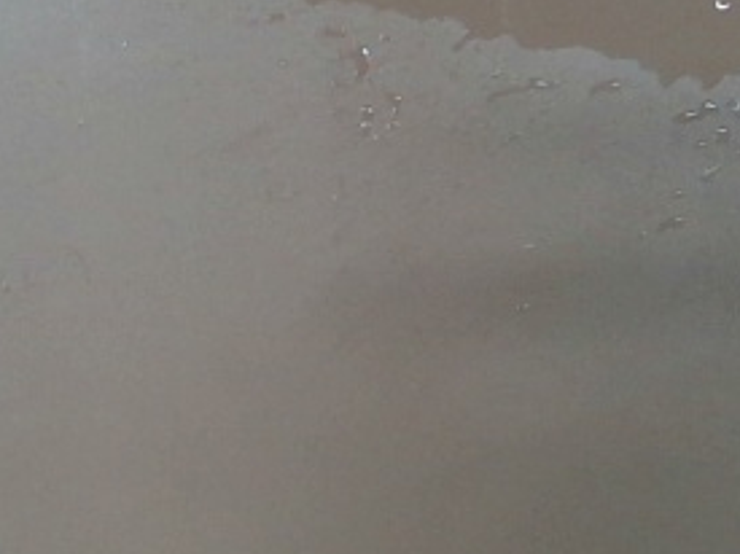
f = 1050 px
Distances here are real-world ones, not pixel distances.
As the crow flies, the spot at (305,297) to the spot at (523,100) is 6.7 in.
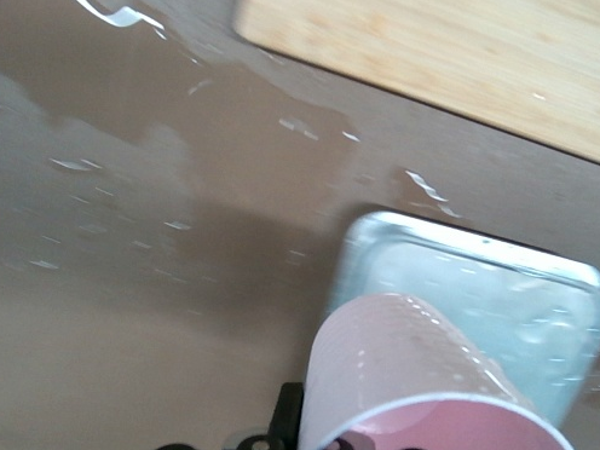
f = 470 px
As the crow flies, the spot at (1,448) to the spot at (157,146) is 9.1 in.
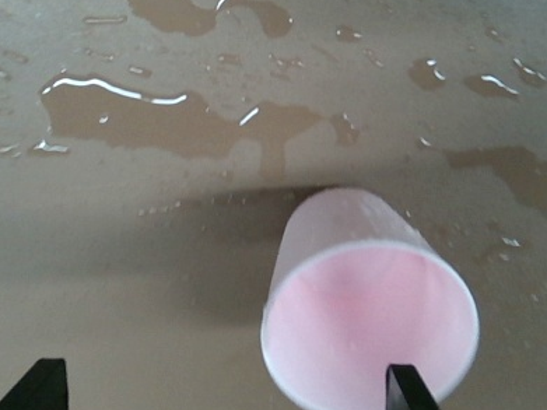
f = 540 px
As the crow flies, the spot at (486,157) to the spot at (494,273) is 2.5 in.
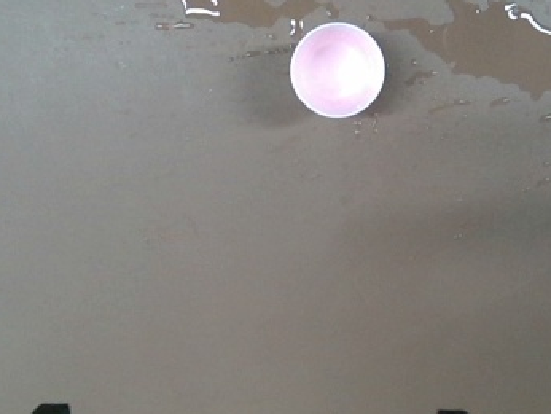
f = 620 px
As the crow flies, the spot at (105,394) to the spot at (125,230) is 7.3 in.
